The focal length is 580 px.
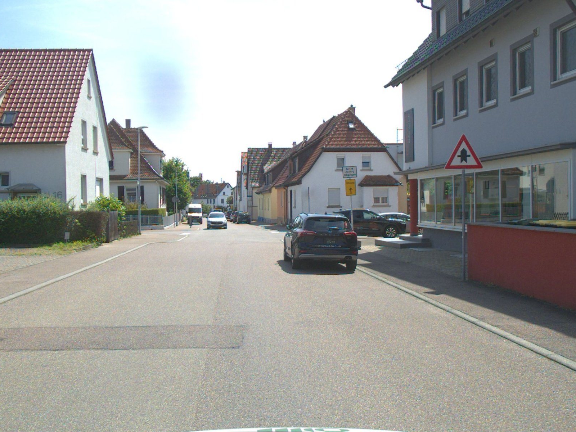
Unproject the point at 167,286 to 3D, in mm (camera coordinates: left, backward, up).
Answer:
(2556, -12278, -1417)

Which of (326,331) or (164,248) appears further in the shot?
(164,248)

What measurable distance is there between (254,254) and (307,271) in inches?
233

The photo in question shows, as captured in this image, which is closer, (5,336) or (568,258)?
(5,336)

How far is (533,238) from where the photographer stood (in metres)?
10.2

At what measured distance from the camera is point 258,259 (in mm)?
19332

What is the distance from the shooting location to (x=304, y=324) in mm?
8155

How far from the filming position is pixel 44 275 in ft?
46.4

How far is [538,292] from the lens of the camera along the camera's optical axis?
1006 cm

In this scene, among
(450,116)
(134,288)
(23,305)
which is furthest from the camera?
(450,116)

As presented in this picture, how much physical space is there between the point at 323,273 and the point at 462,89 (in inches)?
350

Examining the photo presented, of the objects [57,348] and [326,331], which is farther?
[326,331]

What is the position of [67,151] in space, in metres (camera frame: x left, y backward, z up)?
(10.11, -26.39, 2.83)

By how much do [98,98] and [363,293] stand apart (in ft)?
83.9

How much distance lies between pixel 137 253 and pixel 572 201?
14.7 meters

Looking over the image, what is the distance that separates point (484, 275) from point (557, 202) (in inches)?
176

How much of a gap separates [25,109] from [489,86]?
20900 millimetres

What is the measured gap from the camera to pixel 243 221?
72.5 meters

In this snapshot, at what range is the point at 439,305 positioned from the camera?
9994mm

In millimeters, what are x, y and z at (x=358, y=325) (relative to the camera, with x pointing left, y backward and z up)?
(-980, -8147, -1456)

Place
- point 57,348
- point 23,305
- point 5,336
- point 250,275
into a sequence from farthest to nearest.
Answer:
point 250,275 → point 23,305 → point 5,336 → point 57,348

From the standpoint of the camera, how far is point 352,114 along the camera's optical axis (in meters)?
48.8

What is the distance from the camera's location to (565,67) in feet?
46.6
